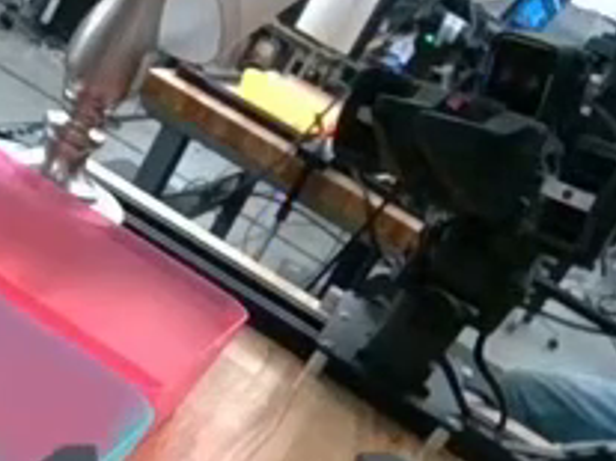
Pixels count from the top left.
Estimate how far from the lens the point at (55, 129) is. Answer in centimeters.
68.6 cm
Depth reading at the point at (531, 200)? Answer in centimeters.
56.9 cm
How far does the camera sit from the point at (22, 40)? Answer in centimeters.
475.7 cm
